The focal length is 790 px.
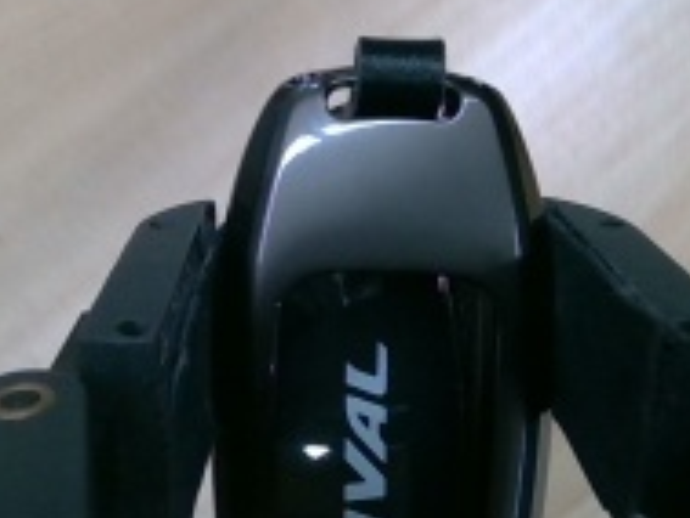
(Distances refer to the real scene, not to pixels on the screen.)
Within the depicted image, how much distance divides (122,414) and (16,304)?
0.188 metres

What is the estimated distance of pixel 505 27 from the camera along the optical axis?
0.257 meters

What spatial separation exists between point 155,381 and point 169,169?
185 mm

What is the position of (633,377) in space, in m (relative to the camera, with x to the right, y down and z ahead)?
(0.028, 0.011, 0.079)

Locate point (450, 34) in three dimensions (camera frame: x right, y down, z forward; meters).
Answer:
(0.034, -0.073, 0.256)

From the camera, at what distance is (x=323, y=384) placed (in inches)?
3.66

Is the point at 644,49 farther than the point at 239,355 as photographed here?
Yes

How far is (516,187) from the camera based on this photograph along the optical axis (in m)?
0.097

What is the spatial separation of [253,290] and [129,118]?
17.6 cm

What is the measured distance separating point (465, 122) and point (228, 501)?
0.055m

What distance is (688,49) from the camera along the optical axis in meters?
0.255

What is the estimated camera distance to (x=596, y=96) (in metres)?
0.253

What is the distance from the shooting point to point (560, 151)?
250mm

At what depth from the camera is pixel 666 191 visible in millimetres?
247

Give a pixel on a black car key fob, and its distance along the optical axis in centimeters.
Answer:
[374,384], 9.3 centimeters

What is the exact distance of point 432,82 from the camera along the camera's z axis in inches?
3.88

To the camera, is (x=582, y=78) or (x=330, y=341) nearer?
(x=330, y=341)

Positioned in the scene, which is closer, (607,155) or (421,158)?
(421,158)
